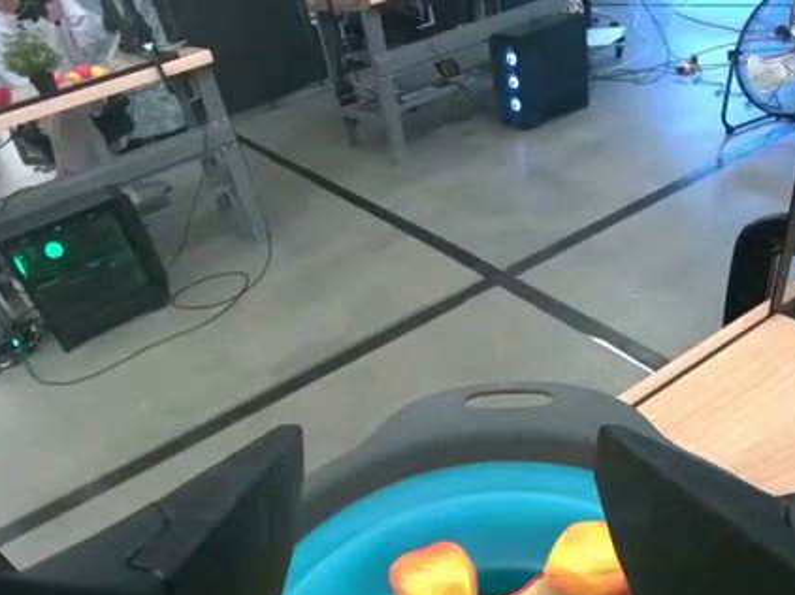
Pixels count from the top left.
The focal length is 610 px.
* **the blue bowl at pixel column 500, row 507 left-right offset from the gripper axis:** Right: 2.5 centimetres.
* **the blue bowl ahead of fingertips along the tool axis:** 10.0 centimetres.
